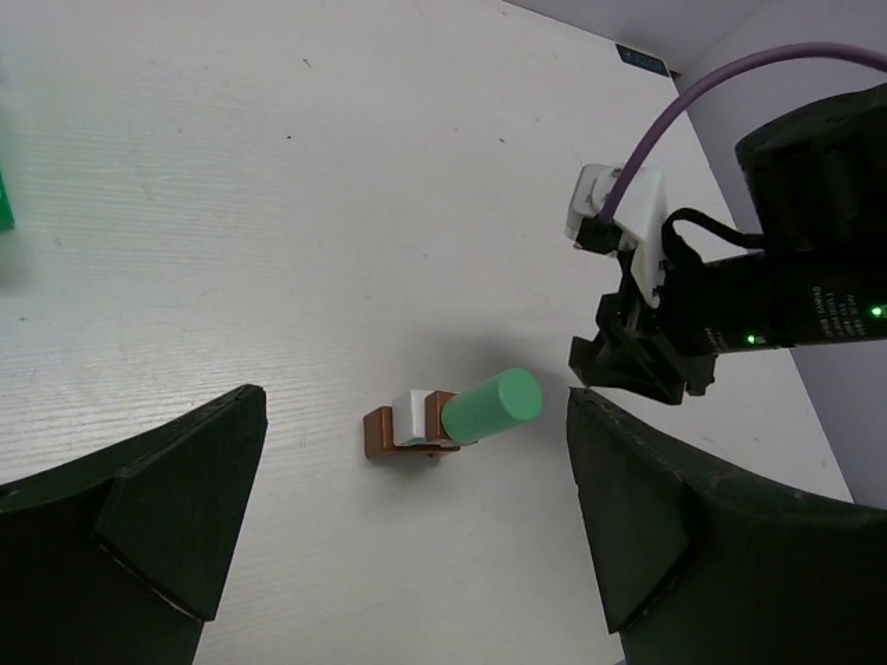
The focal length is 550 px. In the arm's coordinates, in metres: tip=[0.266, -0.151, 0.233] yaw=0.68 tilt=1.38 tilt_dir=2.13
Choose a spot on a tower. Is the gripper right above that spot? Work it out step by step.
Tower: pixel (441, 416)
Spot straight below the gripper: (238, 510)
Error right in the picture ≈ 0.094 m
Error up in the picture ≈ 0.051 m
Picture right, in the arm's axes = (cos(yaw), sin(yaw)) = (cos(0.68), sin(0.68)) = (0.778, 0.629)
Picture up, in the arm's axes = (-sin(yaw), cos(yaw)) = (-0.629, 0.778)
Move = error right × picture right + error up × picture up = 0.094 × (0.778, 0.629) + 0.051 × (-0.629, 0.778) = (0.041, 0.099) m
Target = tip + move = (0.266, -0.151) + (0.041, 0.099) = (0.307, -0.052) m
Distance to move = √(0.041² + 0.099²) = 0.107 m
Lined up (within 0.02 m)? 0.107 ≥ 0.02, so no
